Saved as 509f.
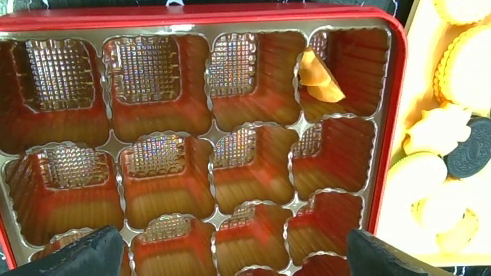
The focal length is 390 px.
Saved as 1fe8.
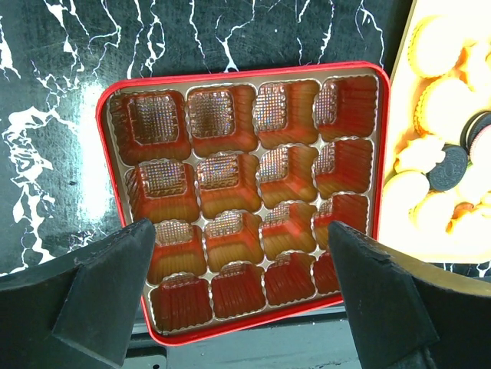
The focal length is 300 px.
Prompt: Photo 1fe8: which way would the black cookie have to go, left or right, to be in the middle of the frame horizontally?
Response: Left.

